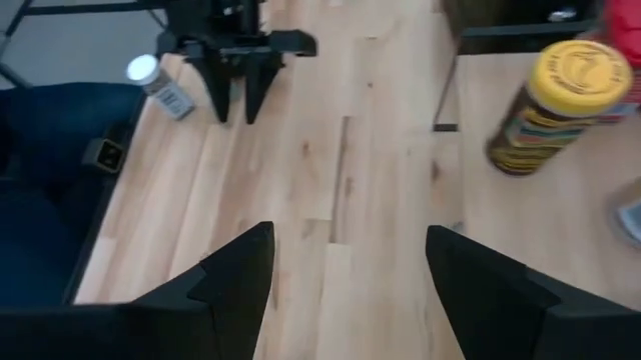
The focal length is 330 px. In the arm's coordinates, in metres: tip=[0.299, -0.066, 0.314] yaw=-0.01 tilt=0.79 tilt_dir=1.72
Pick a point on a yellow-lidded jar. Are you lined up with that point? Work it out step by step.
Yellow-lidded jar: at (579, 81)
Going straight down, the gripper lands at: (372, 302)
Error right in the image ≈ 0.129 m
Error up in the image ≈ 0.101 m
Image right, in the arm's axes = (cos(yaw), sin(yaw)) = (cos(-0.01), sin(-0.01)) = (1.000, -0.010)
Image up, in the arm's axes = (-sin(yaw), cos(yaw)) = (0.010, 1.000)
Move = error right × image right + error up × image up = 0.129 × (1.000, -0.010) + 0.101 × (0.010, 1.000) = (0.130, 0.100) m
Goal = tip + move = (0.299, -0.066) + (0.130, 0.100) = (0.429, 0.034) m
Distance to move = √(0.130² + 0.100²) = 0.164 m
Lined up (within 0.02 m)? 0.164 ≥ 0.02, so no
